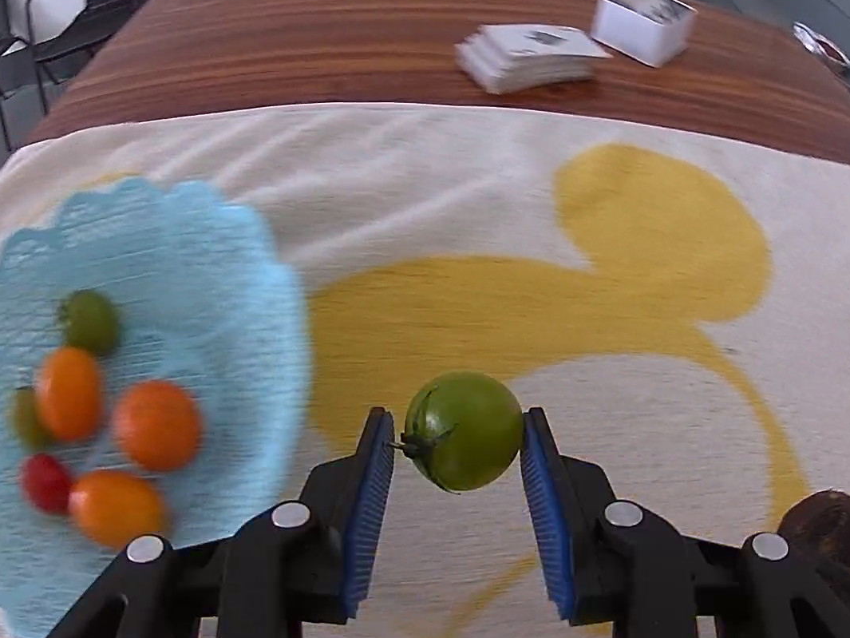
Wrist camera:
Do you know how wide the green tomato located at (464, 424) is?
1) 92 millimeters 2) 28 millimeters 3) 16 millimeters 4) 51 millimeters
2)
Depth estimate for the orange located at (69, 381), please.
1) 44 millimeters 2) 86 millimeters 3) 167 millimeters
3)
Give me the range from the camera to the white box.
1) 380 millimeters 2) 698 millimeters
1)
please estimate depth for the green tomato located at (464, 424)
1) 108 millimeters 2) 237 millimeters
1)
